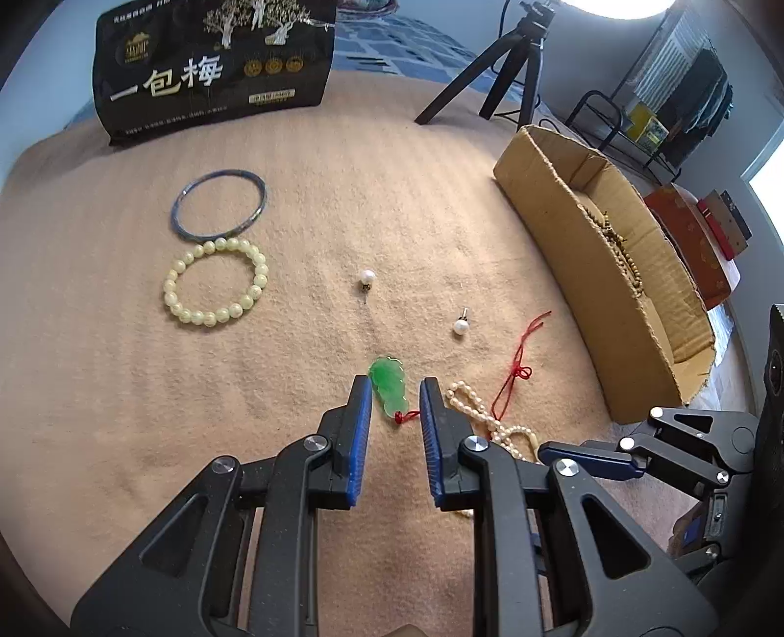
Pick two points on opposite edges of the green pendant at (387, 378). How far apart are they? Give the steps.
Physical size: about 2.9 cm
Edge pixels: (381, 357), (398, 411)
Apparent size = sqrt((398 - 381)^2 + (411 - 357)^2) = 57 px
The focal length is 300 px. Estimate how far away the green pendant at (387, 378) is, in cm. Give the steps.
Depth = focal length * physical size / apparent size = 300 * 2.9 / 57 = 15.3 cm
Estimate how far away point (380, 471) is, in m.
0.127
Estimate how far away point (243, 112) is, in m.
0.221
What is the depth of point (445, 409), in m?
0.098
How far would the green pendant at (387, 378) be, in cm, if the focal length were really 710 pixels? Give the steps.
Depth = focal length * physical size / apparent size = 710 * 2.9 / 57 = 36.1 cm
